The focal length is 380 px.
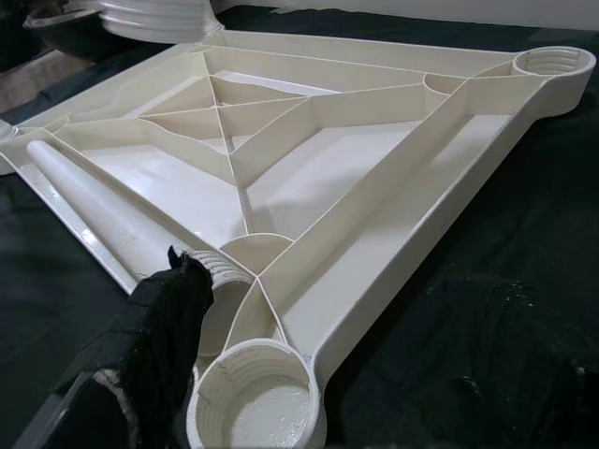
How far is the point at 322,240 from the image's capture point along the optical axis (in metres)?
0.224

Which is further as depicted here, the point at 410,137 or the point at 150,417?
the point at 410,137

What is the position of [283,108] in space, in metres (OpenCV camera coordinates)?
(-0.020, -0.109, 0.363)

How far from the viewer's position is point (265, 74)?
476 mm

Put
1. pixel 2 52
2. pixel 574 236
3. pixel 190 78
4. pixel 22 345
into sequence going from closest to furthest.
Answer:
pixel 574 236, pixel 22 345, pixel 190 78, pixel 2 52

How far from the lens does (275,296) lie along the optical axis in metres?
0.208

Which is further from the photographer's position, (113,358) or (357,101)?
(357,101)

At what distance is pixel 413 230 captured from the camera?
0.670 ft

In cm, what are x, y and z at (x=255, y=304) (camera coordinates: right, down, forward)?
(-2.5, 4.2, 19.8)

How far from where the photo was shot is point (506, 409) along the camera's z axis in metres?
0.076

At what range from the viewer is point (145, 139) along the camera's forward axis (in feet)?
1.378

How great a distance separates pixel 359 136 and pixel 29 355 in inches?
11.59

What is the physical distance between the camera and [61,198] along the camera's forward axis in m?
0.344

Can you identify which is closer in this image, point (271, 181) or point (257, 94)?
point (271, 181)

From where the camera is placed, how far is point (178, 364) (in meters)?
0.081

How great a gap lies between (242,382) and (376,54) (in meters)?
0.358

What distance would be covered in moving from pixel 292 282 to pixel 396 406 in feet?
0.268

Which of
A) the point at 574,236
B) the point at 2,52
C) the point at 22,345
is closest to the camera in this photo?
the point at 574,236

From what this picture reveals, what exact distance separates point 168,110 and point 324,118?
0.185 meters

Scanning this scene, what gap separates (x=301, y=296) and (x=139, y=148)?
0.302 m

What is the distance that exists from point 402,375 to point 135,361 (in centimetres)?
14.4

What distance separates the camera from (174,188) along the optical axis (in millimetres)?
347

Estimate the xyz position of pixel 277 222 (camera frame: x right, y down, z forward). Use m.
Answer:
(-0.019, -0.001, 0.276)
